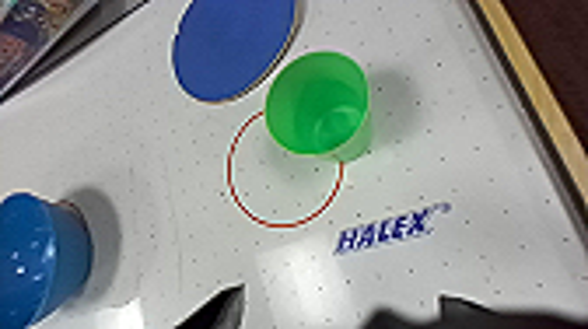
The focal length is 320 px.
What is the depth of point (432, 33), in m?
0.242
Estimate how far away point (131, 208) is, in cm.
35.2
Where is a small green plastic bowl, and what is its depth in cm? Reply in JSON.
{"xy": [316, 99], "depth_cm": 24.7}
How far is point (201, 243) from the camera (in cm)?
30.4
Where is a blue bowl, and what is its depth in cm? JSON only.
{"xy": [57, 253], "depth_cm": 31.2}
